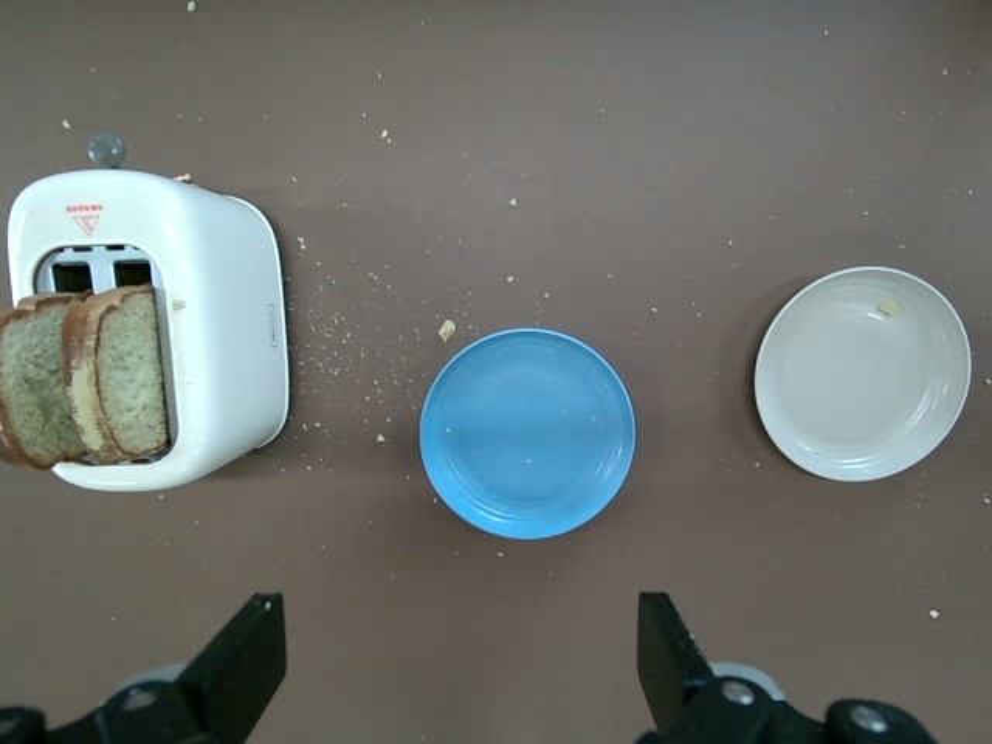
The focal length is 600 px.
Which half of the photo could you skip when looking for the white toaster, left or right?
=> right
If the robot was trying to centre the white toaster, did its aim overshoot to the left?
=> no
